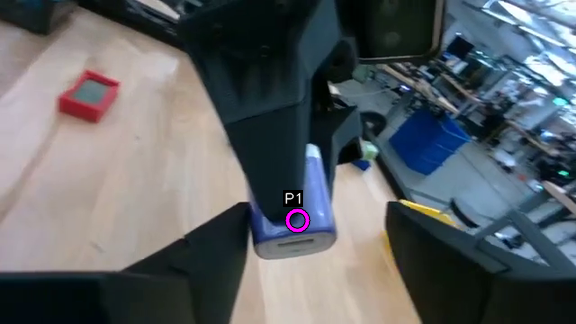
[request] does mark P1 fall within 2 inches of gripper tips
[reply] Yes.
